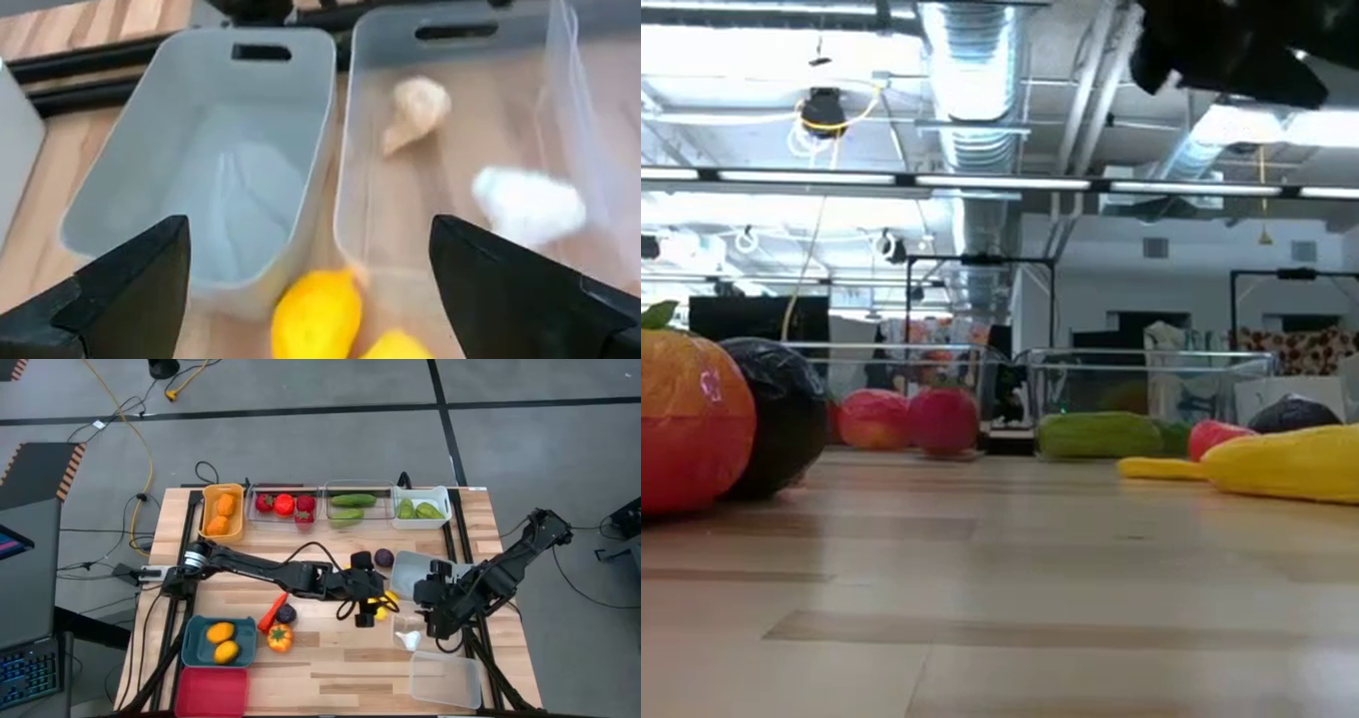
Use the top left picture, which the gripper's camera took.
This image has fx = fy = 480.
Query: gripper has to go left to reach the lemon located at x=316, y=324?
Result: No.
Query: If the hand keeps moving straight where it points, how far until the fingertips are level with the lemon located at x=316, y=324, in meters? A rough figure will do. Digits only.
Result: 0.12
